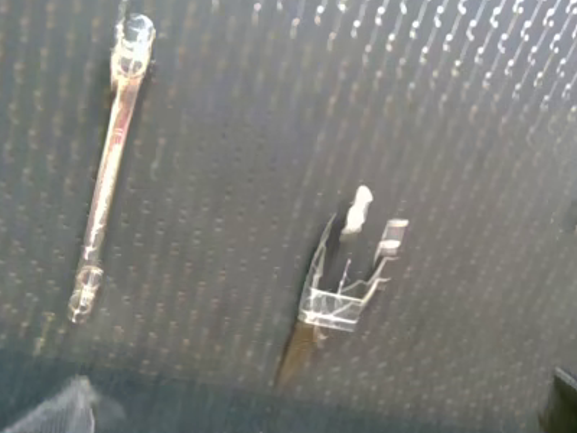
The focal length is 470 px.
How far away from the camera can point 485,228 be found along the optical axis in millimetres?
370

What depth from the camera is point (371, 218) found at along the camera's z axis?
14.01 inches

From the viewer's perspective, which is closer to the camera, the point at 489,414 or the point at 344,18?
the point at 344,18

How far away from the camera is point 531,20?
32.1cm

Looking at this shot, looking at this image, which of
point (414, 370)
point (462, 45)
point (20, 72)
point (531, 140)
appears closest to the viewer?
point (20, 72)

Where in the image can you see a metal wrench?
(104, 173)

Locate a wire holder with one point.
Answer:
(345,264)

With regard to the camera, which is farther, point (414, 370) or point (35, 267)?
point (414, 370)

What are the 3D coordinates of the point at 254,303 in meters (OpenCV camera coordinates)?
(-0.026, 0.070, 0.372)

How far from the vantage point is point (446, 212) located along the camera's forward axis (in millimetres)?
362

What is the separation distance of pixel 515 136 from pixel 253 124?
0.648ft

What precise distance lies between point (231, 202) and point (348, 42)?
5.37 inches

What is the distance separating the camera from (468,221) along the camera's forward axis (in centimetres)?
36.6

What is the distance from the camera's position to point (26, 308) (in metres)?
0.353

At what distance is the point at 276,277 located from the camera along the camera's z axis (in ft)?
1.200

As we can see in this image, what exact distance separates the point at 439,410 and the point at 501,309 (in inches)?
4.53

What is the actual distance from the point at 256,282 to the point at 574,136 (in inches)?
10.68

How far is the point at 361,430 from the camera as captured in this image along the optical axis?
0.400 meters

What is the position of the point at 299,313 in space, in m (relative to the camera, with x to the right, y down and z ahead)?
(0.009, 0.079, 0.376)
